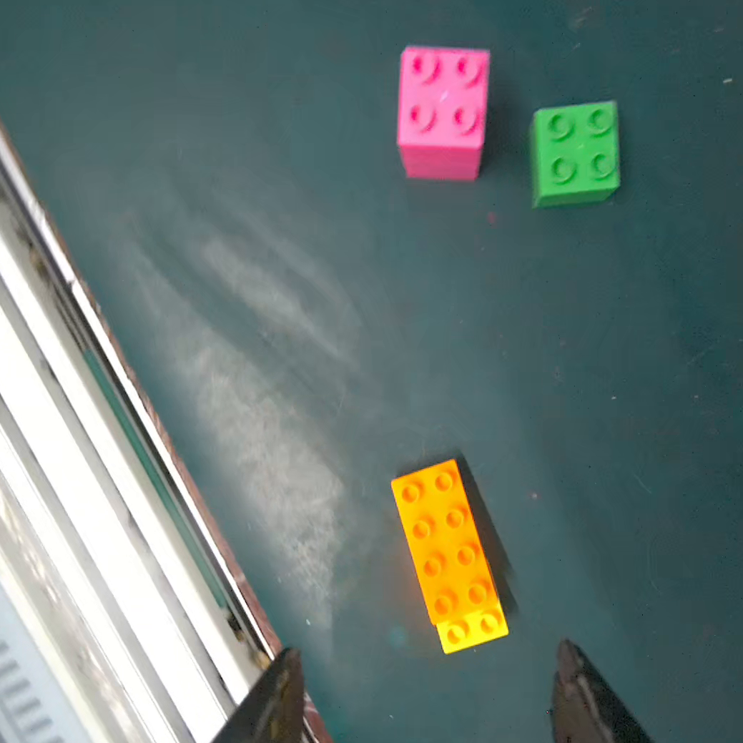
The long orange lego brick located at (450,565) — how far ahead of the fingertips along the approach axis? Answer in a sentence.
The forward offset of the long orange lego brick located at (450,565) from the gripper's fingertips along the tool axis is 10.5 cm.
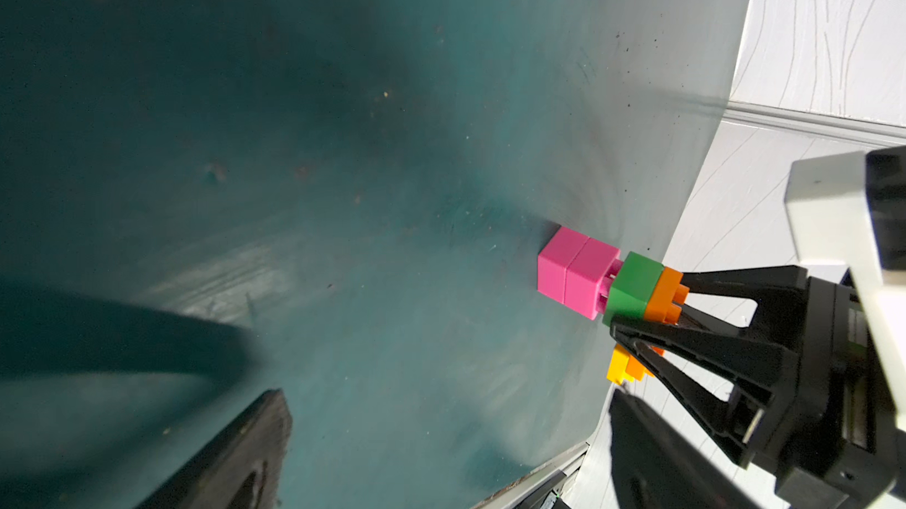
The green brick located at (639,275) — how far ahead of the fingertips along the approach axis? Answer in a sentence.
The forward offset of the green brick located at (639,275) from the gripper's fingertips along the tool axis is 10.5 cm.
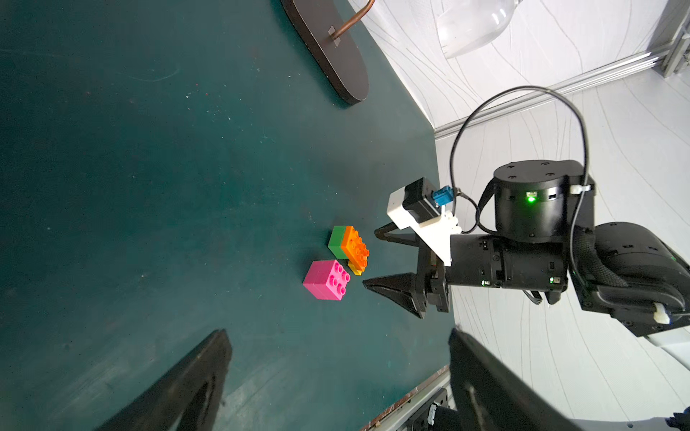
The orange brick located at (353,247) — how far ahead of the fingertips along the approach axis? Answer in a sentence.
The forward offset of the orange brick located at (353,247) from the gripper's fingertips along the tool axis is 19.8 cm.
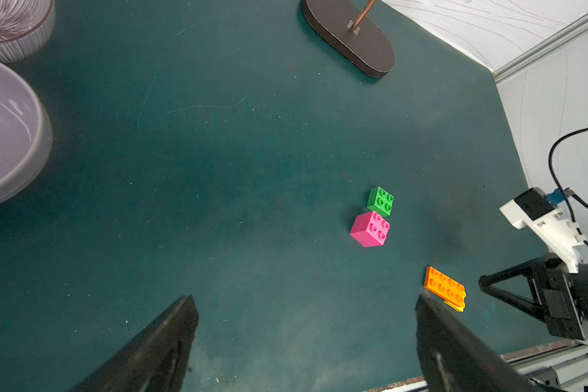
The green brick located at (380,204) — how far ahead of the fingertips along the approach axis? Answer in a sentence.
The forward offset of the green brick located at (380,204) from the gripper's fingertips along the tool axis is 23.7 cm.
